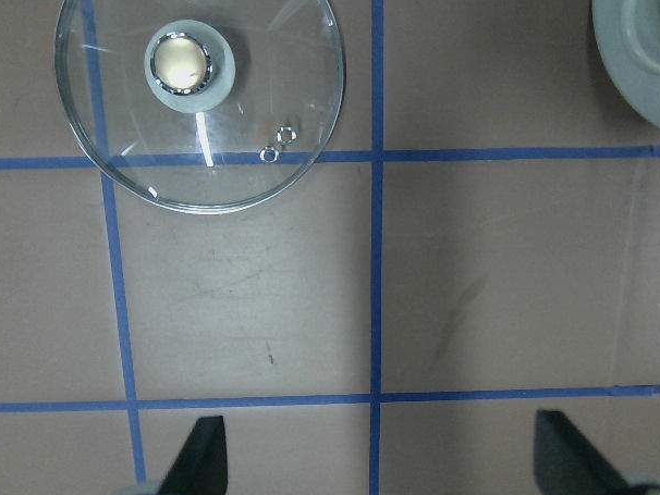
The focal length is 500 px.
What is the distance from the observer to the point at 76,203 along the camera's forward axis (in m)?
0.456

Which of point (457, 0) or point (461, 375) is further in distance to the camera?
point (461, 375)

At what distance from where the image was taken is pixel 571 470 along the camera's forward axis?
12.2cm

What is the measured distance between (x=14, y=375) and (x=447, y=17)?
1.708 feet

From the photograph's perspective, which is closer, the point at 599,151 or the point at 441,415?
the point at 599,151

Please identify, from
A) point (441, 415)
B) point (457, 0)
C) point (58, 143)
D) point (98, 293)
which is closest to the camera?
point (457, 0)

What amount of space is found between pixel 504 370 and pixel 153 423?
0.354 meters

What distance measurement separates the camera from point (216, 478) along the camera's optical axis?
13.5 cm

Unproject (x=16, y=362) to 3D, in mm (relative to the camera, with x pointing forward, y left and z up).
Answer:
(492, 303, -112)

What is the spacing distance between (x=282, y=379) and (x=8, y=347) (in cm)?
26.4

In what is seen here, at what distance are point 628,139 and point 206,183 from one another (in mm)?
379

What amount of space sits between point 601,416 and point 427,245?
25.9 cm

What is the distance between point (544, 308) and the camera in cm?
48.1

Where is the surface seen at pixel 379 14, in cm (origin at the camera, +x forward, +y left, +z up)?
(41.8, -4.1, 19.5)

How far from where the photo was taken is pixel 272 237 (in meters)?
0.464

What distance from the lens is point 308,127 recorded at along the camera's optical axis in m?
0.440

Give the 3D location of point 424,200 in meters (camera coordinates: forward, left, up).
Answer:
(0.456, -0.086, 0.043)

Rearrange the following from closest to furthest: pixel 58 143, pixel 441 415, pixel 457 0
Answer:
pixel 457 0 < pixel 58 143 < pixel 441 415

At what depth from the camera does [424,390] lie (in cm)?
50.2

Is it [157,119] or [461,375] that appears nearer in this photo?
[157,119]

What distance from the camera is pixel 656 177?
0.451m

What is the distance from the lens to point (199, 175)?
450 millimetres
